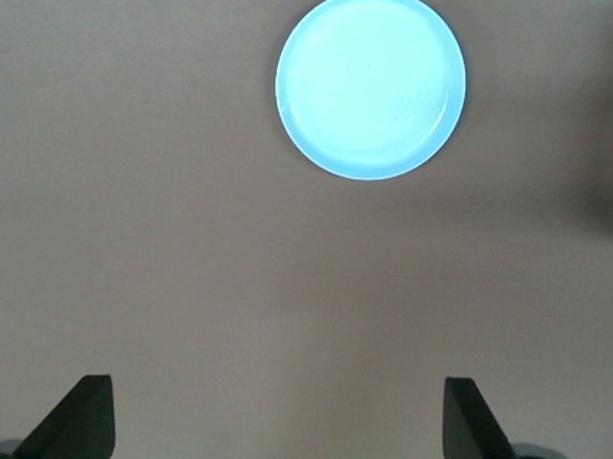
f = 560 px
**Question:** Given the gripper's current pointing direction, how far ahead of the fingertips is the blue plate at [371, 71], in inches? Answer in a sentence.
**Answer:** Counting only the direction the gripper points, the blue plate at [371, 71] is ahead of the jaw tips by 16.1 in.

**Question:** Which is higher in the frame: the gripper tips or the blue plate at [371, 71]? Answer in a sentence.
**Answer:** The blue plate at [371, 71] is higher in the frame.

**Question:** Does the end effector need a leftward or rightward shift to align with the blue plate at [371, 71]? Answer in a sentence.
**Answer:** The blue plate at [371, 71] is positioned to the gripper's right.

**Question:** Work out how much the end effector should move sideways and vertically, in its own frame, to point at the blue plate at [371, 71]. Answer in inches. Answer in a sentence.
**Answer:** The alignment correction needed for the blue plate at [371, 71] in the end effector's frame is 2.7 in to the right and 6.0 in up.

